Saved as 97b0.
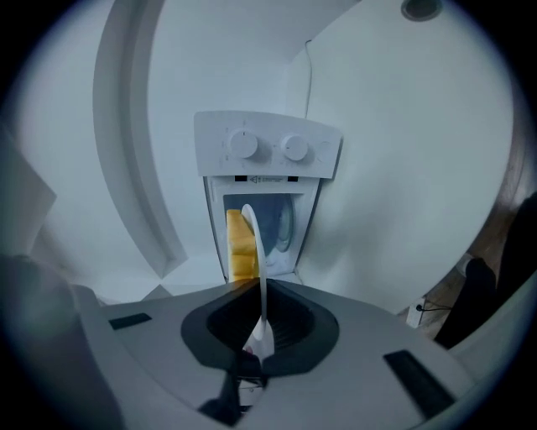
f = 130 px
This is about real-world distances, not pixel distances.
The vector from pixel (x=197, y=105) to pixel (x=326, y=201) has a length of 21.9 inches.
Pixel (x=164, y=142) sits 15.3 inches from the camera.
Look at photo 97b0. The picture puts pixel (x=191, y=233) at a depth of 25.7 inches.
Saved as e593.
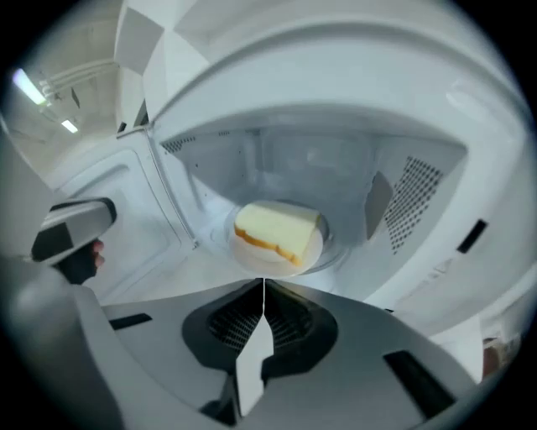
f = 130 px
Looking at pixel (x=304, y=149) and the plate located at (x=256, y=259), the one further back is pixel (x=304, y=149).
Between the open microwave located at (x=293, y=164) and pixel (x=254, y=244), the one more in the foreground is pixel (x=254, y=244).
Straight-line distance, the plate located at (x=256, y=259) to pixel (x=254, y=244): 1.0 inches.
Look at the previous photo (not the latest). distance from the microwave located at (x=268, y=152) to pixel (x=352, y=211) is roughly 7.1 inches
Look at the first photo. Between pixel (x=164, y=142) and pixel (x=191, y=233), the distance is 18.9 inches.
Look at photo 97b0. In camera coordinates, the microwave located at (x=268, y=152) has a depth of 7.2 inches.
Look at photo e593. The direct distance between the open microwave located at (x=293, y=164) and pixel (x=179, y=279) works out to 14.8 inches.
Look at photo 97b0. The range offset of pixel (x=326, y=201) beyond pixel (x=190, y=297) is 8.6 inches.
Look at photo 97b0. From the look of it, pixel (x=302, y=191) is 10.8 inches from the camera.
